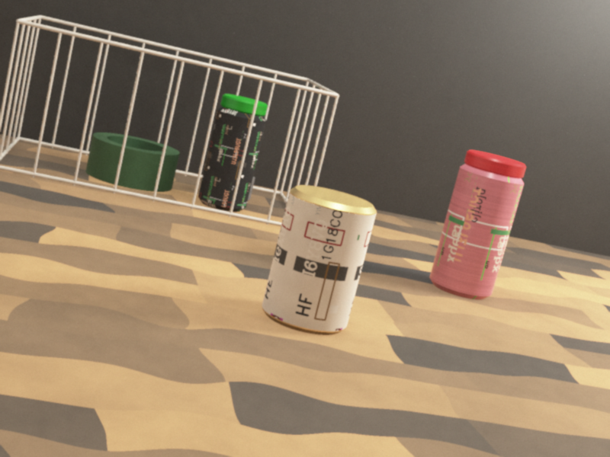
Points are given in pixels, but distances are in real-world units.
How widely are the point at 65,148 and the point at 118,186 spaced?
190mm

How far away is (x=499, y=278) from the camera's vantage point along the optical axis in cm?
118.4

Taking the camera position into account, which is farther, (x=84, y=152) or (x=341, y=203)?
(x=84, y=152)

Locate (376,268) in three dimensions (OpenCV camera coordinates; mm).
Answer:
(80, 45, 1073)

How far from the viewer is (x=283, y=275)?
77.8 cm

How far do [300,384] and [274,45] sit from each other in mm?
806

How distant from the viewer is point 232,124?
1.156 metres

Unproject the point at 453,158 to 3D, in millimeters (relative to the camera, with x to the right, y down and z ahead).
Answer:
(229, -108, 1476)

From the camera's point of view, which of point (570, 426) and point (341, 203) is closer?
point (570, 426)

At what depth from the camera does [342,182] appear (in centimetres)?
144.9

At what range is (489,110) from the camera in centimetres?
146.9

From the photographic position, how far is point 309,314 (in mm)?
773

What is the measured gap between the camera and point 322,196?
30.42 inches

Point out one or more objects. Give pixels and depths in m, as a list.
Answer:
- can [318, 260]: 0.764 m
- jar [232, 153]: 1.163 m

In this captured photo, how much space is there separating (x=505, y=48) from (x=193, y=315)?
0.869 metres

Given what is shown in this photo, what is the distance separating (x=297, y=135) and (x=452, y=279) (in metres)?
0.463

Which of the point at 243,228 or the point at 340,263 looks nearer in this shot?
the point at 340,263

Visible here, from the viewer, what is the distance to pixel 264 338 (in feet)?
2.430
